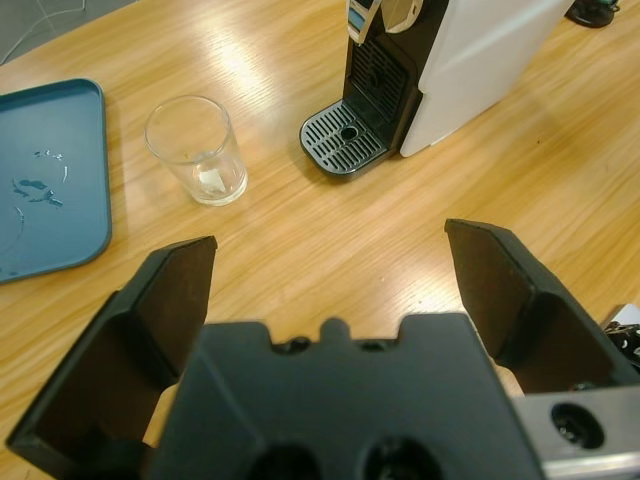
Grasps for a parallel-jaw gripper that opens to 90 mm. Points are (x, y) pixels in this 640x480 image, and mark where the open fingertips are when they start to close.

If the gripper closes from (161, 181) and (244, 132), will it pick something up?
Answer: Yes

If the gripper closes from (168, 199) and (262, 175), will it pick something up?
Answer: No

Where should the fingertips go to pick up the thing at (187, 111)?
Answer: [[150, 163], [239, 125]]

